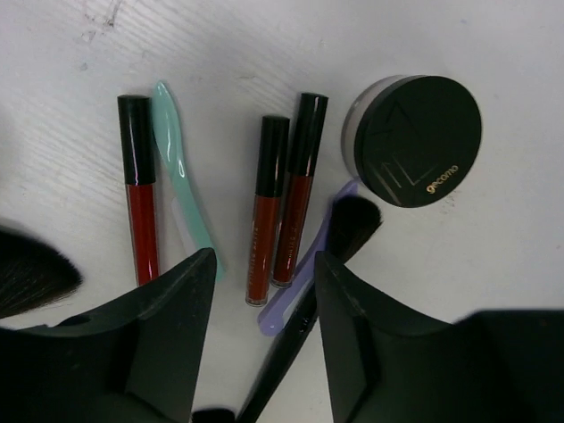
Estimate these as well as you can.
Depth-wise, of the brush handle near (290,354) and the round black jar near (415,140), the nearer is the round black jar.
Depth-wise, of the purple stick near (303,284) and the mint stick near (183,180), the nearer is the mint stick.
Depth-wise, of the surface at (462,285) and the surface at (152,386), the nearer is the surface at (152,386).
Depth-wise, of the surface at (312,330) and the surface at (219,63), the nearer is the surface at (219,63).
